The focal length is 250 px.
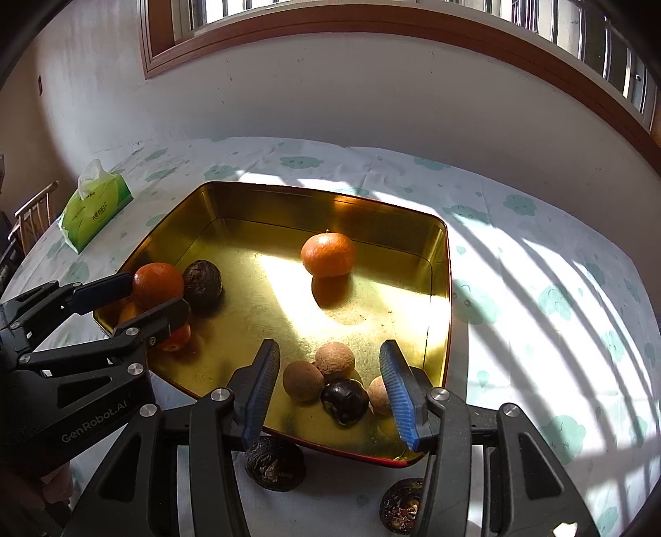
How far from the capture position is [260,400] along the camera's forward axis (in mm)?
78

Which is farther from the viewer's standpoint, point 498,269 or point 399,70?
point 399,70

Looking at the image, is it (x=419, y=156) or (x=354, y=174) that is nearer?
(x=354, y=174)

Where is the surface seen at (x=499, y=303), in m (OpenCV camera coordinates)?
(0.154, 0.021, 0.190)

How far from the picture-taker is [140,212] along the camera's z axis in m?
0.288

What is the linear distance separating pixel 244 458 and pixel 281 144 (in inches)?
17.13

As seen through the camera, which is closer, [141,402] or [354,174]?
[141,402]

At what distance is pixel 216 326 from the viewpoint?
180 mm

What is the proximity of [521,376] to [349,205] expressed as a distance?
0.203 m

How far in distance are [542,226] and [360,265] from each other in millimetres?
295

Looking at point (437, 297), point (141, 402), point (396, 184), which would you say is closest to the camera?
point (141, 402)

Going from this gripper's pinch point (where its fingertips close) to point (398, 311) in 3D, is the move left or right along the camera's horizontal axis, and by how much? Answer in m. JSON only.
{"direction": "right", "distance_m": 0.052}

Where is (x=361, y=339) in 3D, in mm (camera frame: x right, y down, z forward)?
(23, 42, 174)

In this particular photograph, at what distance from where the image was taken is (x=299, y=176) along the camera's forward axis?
0.320 m

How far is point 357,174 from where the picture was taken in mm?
319

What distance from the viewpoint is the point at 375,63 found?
348 millimetres

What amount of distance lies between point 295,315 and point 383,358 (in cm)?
9.1

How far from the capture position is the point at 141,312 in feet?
0.506

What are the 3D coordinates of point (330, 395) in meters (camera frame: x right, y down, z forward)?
(0.001, 0.064, 0.131)

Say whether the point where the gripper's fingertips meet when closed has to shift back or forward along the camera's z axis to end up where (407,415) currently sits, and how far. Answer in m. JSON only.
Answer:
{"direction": "back", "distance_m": 0.056}

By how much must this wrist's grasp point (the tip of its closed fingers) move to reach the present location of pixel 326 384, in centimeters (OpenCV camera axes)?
(-0.2, 2.5, 1.2)

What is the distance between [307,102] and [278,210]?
0.388m

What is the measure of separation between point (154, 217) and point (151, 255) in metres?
0.137

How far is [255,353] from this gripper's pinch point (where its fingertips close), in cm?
6.6

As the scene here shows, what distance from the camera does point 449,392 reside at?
74mm

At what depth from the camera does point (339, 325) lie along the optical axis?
18.2cm

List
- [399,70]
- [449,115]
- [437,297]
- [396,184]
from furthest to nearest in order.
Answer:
1. [449,115]
2. [399,70]
3. [396,184]
4. [437,297]
